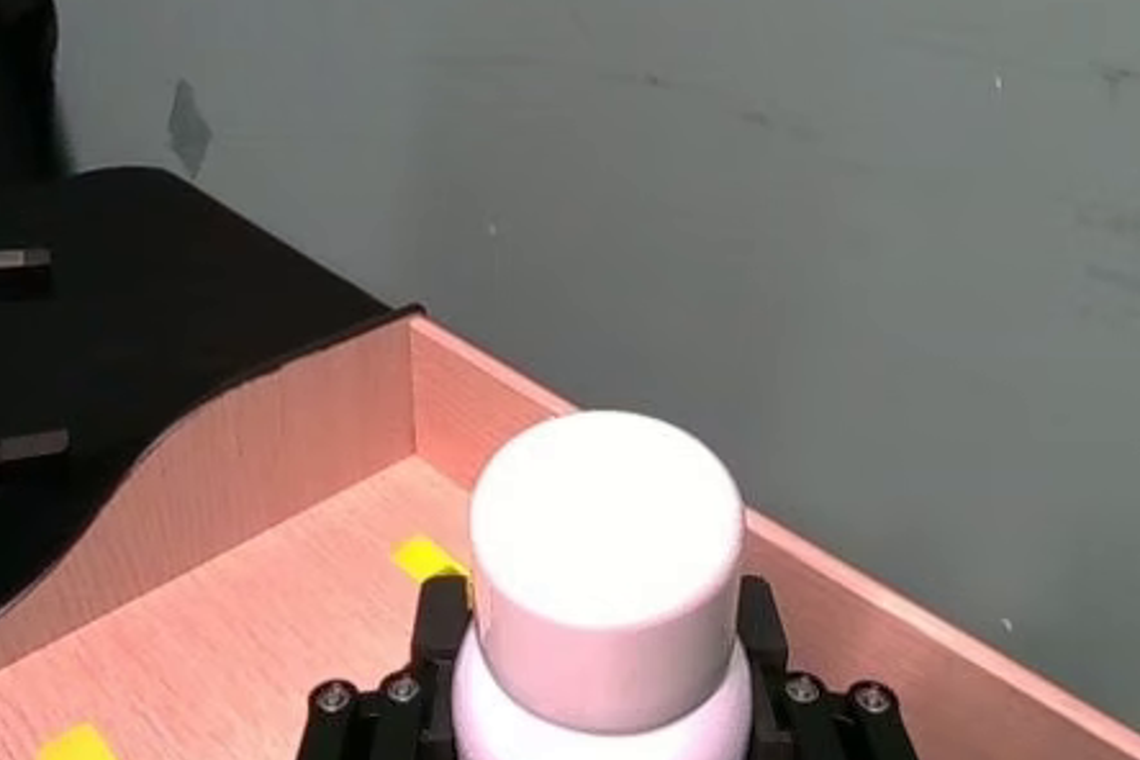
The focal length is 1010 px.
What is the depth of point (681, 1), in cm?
39.3
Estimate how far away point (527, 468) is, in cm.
12.8
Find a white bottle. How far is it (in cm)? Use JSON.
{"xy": [602, 668], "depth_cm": 11.3}
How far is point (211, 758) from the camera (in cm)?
24.3
